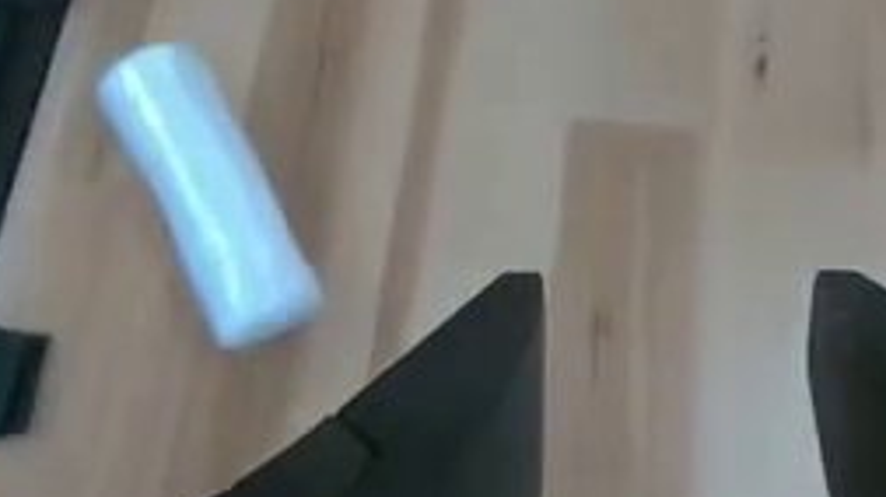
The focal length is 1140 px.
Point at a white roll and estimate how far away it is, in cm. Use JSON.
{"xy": [253, 281], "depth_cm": 27.0}
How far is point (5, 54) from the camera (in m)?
0.30
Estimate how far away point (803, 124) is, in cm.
33.0
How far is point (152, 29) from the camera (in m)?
0.31
